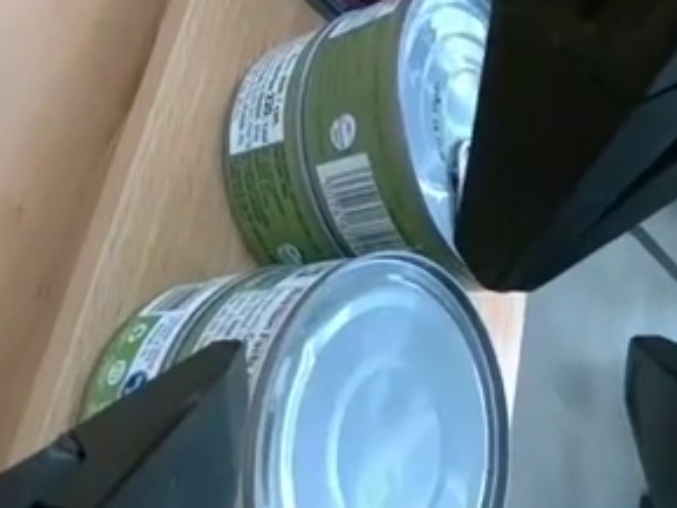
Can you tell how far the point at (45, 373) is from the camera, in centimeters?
18.0 cm
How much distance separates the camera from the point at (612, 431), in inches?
97.3 in
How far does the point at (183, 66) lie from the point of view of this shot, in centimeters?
21.1 cm
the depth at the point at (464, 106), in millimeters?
193 mm
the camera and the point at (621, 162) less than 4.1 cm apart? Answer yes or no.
No
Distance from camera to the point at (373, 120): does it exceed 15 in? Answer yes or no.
No
